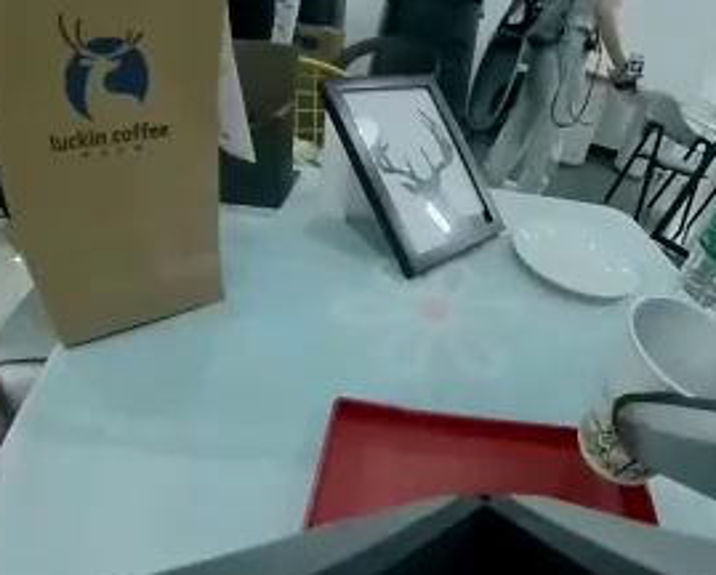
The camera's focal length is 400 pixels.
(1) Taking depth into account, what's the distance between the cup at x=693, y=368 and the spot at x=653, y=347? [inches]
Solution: 1.1 in.
